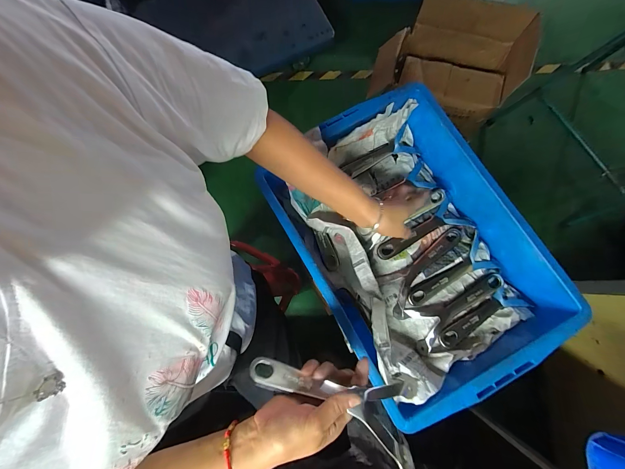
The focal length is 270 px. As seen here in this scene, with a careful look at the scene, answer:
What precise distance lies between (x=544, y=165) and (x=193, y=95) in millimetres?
1499

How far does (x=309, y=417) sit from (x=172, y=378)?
0.136 metres

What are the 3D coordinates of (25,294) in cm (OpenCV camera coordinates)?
(-14.7, 3.1, 13.8)

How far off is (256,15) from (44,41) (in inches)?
53.00

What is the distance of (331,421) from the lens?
0.897ft

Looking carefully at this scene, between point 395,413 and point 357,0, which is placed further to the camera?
point 357,0

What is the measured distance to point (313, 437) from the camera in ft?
0.862

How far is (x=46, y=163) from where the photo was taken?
0.142 meters

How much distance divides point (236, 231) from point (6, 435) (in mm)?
1043

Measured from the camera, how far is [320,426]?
26.6 centimetres

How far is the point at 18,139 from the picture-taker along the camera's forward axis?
13.3cm

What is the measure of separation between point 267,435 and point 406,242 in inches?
15.01

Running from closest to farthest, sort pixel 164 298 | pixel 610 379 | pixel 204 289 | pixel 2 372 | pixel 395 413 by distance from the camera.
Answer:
pixel 2 372, pixel 164 298, pixel 204 289, pixel 395 413, pixel 610 379

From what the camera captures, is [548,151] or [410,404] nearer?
[410,404]

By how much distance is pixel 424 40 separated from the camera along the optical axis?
1.094 meters

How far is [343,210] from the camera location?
1.335 feet

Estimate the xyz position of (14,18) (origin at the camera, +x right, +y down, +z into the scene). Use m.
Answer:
(-0.142, -0.103, 0.128)

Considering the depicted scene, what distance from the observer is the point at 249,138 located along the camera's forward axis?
31.5cm

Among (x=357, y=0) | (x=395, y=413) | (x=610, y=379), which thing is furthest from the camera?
(x=357, y=0)

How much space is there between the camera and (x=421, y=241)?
1.704ft

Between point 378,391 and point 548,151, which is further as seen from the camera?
point 548,151

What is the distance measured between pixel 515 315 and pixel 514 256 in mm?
105

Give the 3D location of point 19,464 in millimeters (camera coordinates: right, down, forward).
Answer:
(-172, 135, 158)
